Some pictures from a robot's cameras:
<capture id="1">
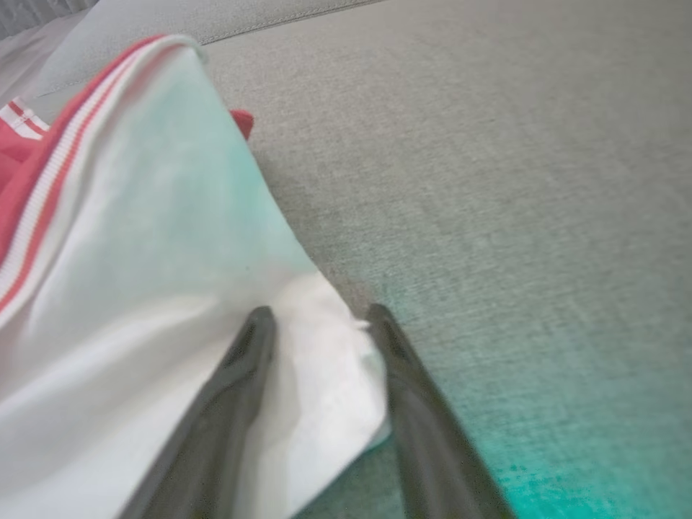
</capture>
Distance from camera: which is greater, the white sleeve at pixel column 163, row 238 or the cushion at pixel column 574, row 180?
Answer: The cushion is deeper.
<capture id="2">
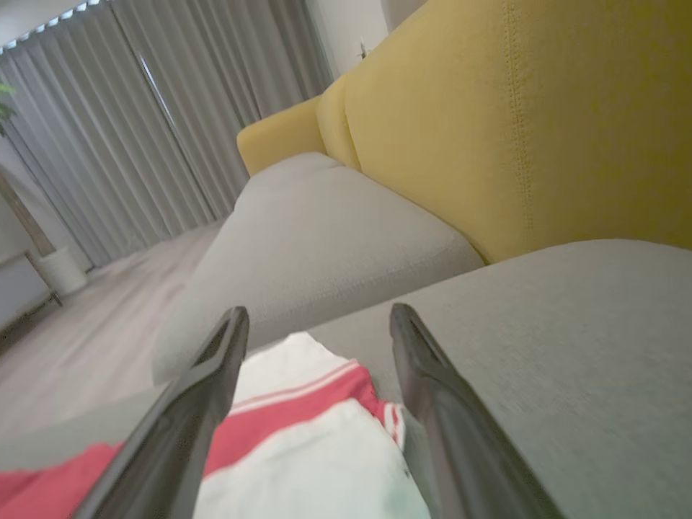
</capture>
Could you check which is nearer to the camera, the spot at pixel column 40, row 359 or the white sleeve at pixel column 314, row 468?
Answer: The white sleeve at pixel column 314, row 468, by the look of it.
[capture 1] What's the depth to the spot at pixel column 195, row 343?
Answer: Estimated at 8.9 centimetres.
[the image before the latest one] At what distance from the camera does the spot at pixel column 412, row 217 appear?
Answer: Roughly 11.5 centimetres.
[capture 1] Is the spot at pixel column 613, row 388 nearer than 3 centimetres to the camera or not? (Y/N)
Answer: N
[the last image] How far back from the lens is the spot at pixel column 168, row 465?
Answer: 5.7 centimetres, roughly.
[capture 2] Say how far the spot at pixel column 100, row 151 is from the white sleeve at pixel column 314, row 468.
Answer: It's about 395.6 centimetres.
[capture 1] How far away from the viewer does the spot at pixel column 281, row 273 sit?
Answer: The spot at pixel column 281, row 273 sits about 10.2 centimetres away.
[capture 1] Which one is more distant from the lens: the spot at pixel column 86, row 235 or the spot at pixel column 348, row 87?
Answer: The spot at pixel column 348, row 87 is further away.
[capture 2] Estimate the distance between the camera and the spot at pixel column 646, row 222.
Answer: About 47.8 centimetres.
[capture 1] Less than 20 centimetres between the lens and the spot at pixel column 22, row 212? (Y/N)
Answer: Y
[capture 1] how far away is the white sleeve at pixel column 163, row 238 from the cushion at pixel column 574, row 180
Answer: Just about 12.4 centimetres.
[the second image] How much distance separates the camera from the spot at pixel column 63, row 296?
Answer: Looks like 278.4 centimetres.
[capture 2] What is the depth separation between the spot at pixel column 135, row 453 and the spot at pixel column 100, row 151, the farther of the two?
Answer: Roughly 315.1 centimetres farther from the camera.
